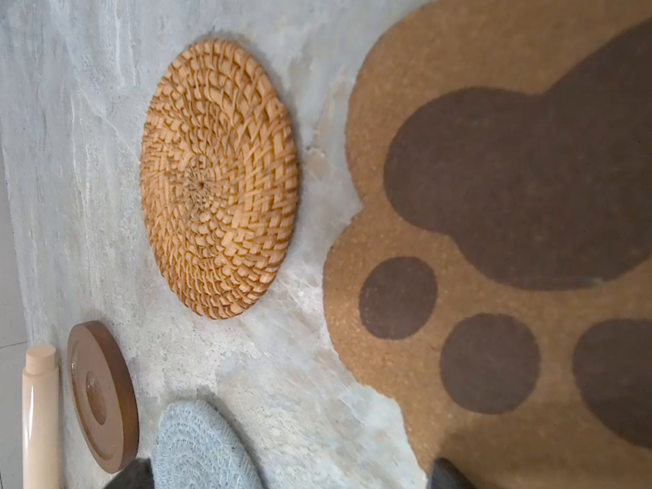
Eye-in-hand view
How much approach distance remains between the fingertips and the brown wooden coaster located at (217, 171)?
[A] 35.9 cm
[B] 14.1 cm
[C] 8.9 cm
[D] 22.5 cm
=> C
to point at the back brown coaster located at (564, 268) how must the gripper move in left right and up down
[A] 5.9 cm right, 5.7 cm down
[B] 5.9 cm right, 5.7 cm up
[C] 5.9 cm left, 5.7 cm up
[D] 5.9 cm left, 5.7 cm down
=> B
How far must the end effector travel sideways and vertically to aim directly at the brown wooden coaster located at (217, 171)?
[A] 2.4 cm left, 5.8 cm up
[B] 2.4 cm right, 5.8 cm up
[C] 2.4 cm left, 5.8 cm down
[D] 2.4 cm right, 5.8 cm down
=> A
